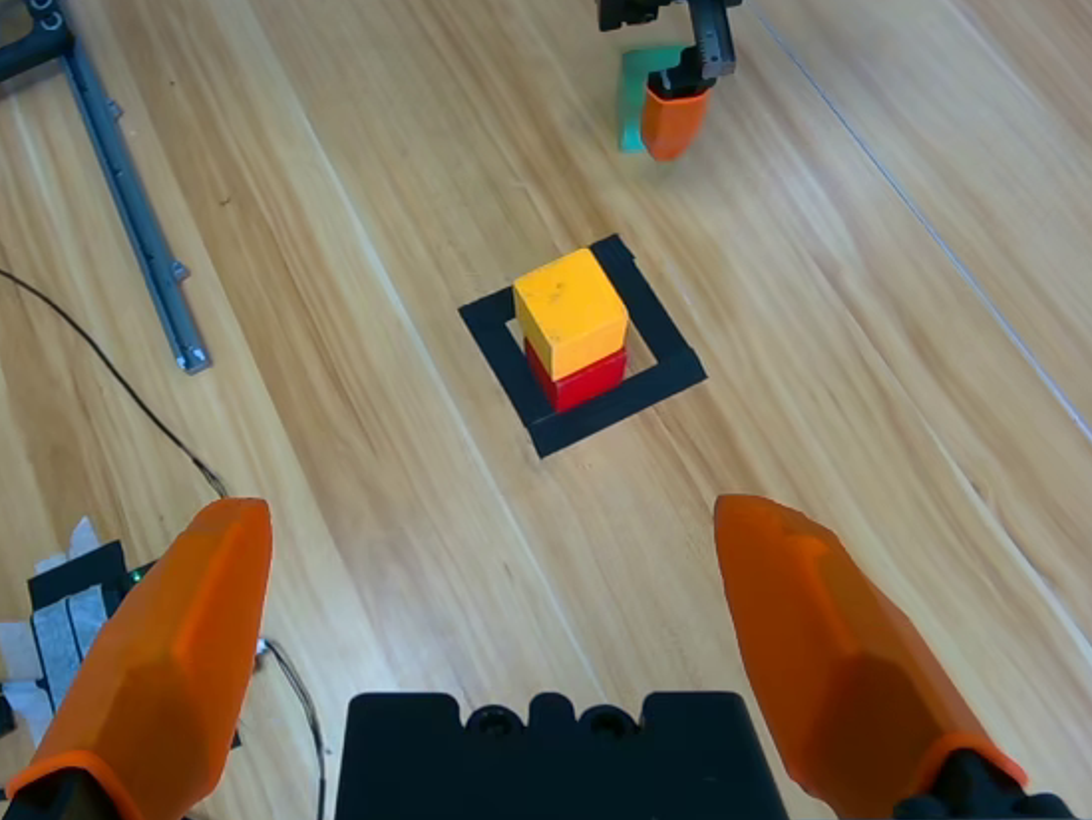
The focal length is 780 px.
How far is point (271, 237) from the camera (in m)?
0.474
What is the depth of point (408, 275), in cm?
45.8
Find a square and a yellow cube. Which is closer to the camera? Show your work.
Square: pixel (677, 369), depth ≈ 42.8 cm
Yellow cube: pixel (571, 313), depth ≈ 35.8 cm
Compare the depths: 35.8 < 42.8
Closer: yellow cube
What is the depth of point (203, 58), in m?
0.515
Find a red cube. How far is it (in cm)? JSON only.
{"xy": [603, 375], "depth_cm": 40.7}
